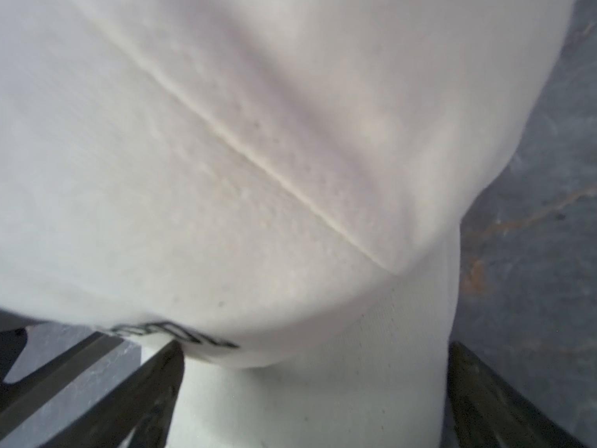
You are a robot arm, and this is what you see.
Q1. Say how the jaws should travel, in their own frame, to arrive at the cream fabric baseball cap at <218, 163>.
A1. Left: 2 cm; up: 7 cm; back: 1 cm.

